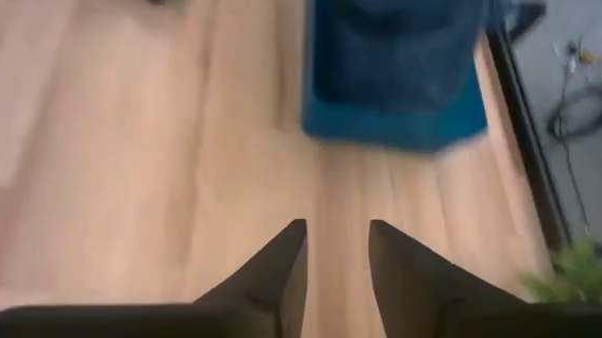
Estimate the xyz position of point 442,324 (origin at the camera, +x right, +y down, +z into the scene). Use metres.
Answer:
(0.025, 0.028, 0.060)

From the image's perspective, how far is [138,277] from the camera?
10.67 inches

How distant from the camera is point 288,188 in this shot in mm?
333

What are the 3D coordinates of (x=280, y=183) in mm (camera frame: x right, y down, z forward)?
(-20, 14, 333)

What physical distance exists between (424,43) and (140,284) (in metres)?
0.322

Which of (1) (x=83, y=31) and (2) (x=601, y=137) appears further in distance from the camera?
(2) (x=601, y=137)

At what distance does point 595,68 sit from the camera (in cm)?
198.7

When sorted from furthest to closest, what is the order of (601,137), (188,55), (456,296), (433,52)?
1. (601,137)
2. (188,55)
3. (433,52)
4. (456,296)

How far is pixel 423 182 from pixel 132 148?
0.294m

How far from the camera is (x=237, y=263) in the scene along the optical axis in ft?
0.964

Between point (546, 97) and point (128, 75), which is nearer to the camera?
point (128, 75)

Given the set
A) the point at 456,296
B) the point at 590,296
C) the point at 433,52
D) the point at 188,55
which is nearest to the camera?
the point at 456,296

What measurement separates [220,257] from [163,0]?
29.2cm

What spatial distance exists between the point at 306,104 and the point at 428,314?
0.281 m

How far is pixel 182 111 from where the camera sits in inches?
13.32

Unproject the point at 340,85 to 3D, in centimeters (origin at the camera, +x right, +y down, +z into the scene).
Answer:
(4.0, -8.4, 34.8)

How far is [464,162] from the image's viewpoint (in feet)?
1.308

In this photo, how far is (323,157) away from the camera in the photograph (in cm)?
35.6

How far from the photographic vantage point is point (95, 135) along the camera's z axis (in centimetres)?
30.8

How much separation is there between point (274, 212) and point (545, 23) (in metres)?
2.505

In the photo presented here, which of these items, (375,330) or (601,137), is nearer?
(375,330)

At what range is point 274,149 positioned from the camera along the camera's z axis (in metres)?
0.346

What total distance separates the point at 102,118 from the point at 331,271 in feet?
0.820
